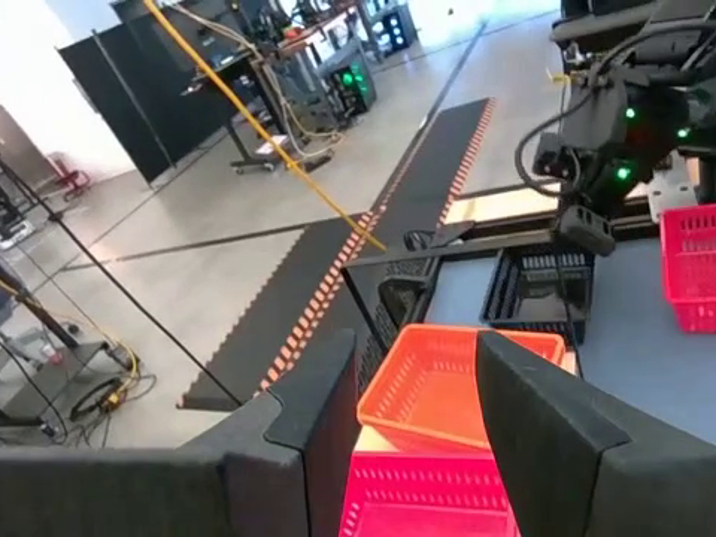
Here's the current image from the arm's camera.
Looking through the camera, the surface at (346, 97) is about 4.46 metres away.
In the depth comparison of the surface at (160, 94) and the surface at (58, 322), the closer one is the surface at (58, 322).
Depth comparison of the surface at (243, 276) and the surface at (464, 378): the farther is the surface at (243, 276).
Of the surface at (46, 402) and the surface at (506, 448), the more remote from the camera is the surface at (46, 402).
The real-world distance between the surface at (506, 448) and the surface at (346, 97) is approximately 4.66 metres.
